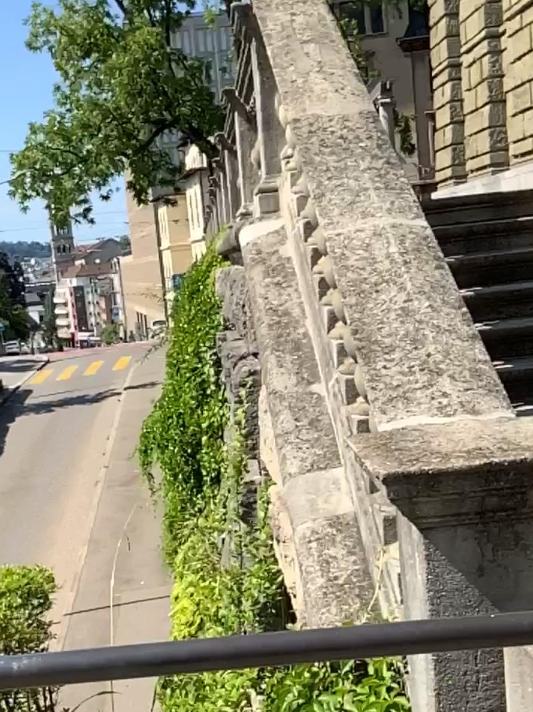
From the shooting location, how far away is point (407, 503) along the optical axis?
8.95 feet

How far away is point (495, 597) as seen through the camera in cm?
280

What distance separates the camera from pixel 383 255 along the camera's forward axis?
3.88m

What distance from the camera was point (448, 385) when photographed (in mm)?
3289

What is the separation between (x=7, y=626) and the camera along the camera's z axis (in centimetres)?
293

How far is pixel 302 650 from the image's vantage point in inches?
59.8
